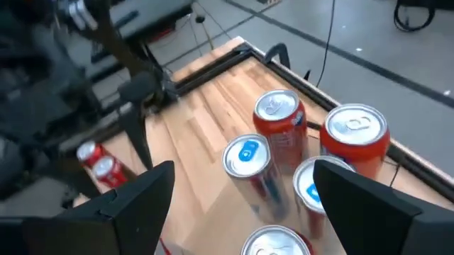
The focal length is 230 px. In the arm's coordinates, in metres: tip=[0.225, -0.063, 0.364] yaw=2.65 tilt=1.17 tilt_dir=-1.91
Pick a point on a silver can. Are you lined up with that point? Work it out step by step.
Silver can: at (273, 240)
Spot straight below the gripper: (282, 243)
Gap right in the picture: about -0.008 m
Gap up in the picture: about 0.004 m
Picture right, in the arm's axes = (cos(yaw), sin(yaw)) = (cos(2.65), sin(2.65)) = (-0.882, 0.472)
Picture up, in the arm's axes = (-sin(yaw), cos(yaw)) = (-0.472, -0.882)
Move = gap right * picture right + gap up * picture up = -0.008 * (-0.882, 0.472) + 0.004 * (-0.472, -0.882) = (0.005, -0.007) m
Target = tip + move = (0.225, -0.063) + (0.005, -0.007) = (0.230, -0.070) m
Length of the move = sqrt(0.005^2 + (-0.007)^2) = 0.009 m
Lined up (within 0.02 m)? 0.009 < 0.02, so yes
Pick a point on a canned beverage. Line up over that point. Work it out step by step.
Canned beverage: at (250, 167)
Spot straight below the gripper: (282, 243)
Gap right in the picture: about -0.018 m
Gap up in the picture: about 0.067 m
Picture right, in the arm's axes = (cos(yaw), sin(yaw)) = (cos(2.65), sin(2.65)) = (-0.882, 0.472)
Picture up, in the arm's axes = (-sin(yaw), cos(yaw)) = (-0.472, -0.882)
Move = gap right * picture right + gap up * picture up = -0.018 * (-0.882, 0.472) + 0.067 * (-0.472, -0.882) = (-0.016, -0.068) m
Target = tip + move = (0.225, -0.063) + (-0.016, -0.068) = (0.209, -0.131) m
Length of the move = sqrt((-0.016)^2 + (-0.068)^2) = 0.070 m
Lined up before the move (within 0.02 m)? 0.070 >= 0.02, so no
